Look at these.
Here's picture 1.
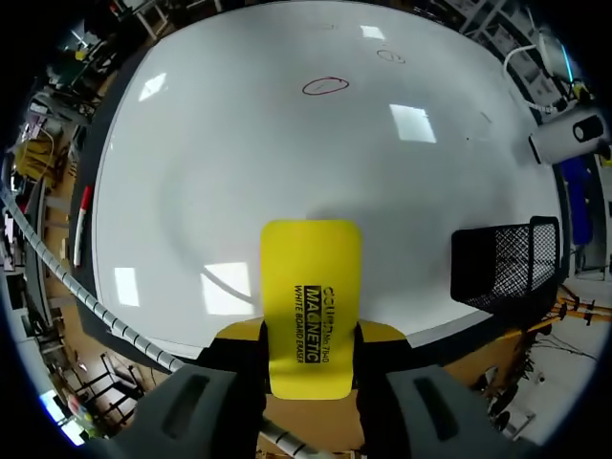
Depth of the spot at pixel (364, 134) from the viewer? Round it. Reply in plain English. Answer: 0.17 metres, roughly.
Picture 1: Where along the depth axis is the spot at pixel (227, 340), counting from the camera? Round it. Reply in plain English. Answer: It's 0.08 metres away.
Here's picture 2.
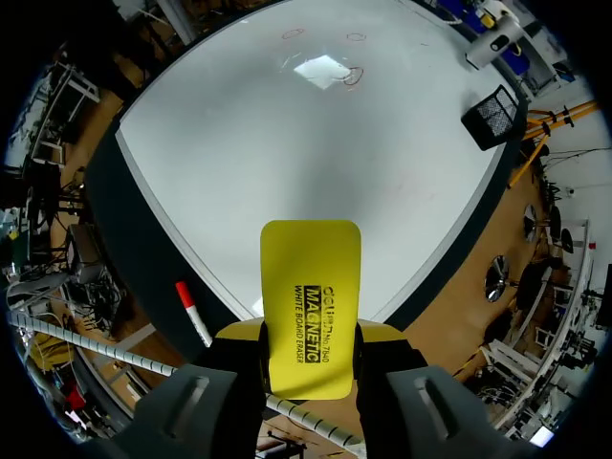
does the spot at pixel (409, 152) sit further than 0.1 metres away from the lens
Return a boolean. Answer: True
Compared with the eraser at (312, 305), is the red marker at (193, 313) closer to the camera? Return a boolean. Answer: False
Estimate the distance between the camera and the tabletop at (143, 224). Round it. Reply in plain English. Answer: Roughly 0.23 metres from the viewpoint.
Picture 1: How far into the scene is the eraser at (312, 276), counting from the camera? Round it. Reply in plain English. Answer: Maybe 0.09 metres.
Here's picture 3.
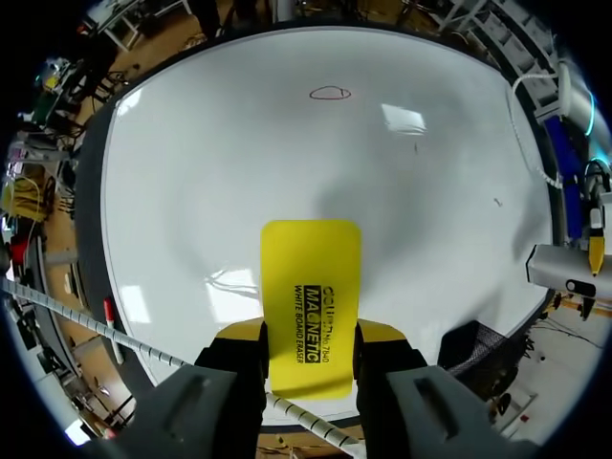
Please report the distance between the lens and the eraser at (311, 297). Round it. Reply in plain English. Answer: I'd estimate 0.09 metres.
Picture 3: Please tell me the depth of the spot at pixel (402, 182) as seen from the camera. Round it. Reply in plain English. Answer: It's 0.19 metres away.
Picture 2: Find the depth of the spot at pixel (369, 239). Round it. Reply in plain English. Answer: 0.23 metres from the camera.
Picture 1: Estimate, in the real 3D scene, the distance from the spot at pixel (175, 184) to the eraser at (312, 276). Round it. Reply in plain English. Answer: Approximately 0.17 metres.
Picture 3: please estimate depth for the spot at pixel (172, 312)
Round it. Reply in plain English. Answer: Maybe 0.19 metres.
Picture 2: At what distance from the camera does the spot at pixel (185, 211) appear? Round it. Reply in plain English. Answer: Maybe 0.23 metres.
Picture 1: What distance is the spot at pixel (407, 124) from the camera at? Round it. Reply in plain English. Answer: 0.17 metres from the camera.
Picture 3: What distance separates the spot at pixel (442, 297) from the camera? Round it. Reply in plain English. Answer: It's roughly 0.20 metres from the lens.
